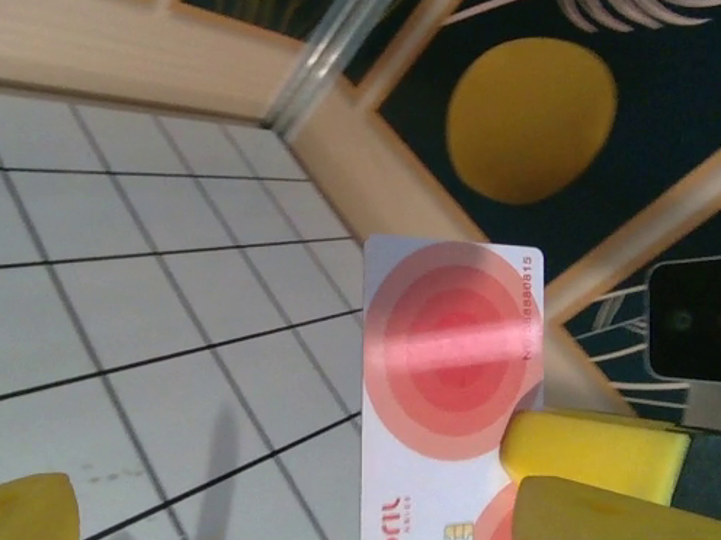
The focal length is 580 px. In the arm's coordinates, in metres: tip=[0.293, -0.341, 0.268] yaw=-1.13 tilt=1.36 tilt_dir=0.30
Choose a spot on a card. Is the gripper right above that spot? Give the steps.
Card: at (448, 365)
Where the gripper would land: below the picture
Error right in the picture ≈ 0.041 m
Error up in the picture ≈ 0.046 m
Picture right, in the arm's axes = (cos(yaw), sin(yaw)) = (cos(-1.13), sin(-1.13)) = (0.427, -0.904)
Picture up, in the arm's axes = (-sin(yaw), cos(yaw)) = (0.904, 0.427)
Move = error right × picture right + error up × picture up = 0.041 × (0.427, -0.904) + 0.046 × (0.904, 0.427) = (0.059, -0.017) m
Goal = tip + move = (0.293, -0.341) + (0.059, -0.017) = (0.352, -0.358) m
Length of the move = √(0.059² + (-0.017)²) = 0.061 m
Lined up (within 0.02 m)? 0.061 ≥ 0.02, so no
